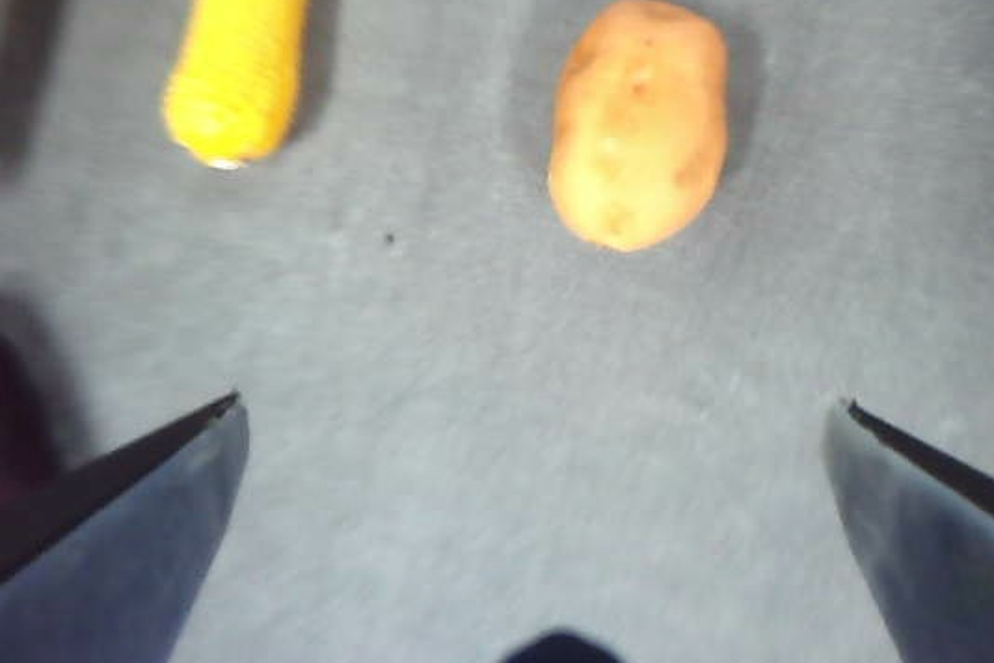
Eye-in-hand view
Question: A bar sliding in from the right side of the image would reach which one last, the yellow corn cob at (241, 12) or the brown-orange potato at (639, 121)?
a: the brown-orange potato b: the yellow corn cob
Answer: b

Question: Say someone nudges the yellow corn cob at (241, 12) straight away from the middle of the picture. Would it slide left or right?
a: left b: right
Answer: a

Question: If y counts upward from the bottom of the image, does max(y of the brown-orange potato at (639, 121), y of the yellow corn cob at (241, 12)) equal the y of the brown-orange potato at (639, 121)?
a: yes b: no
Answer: b

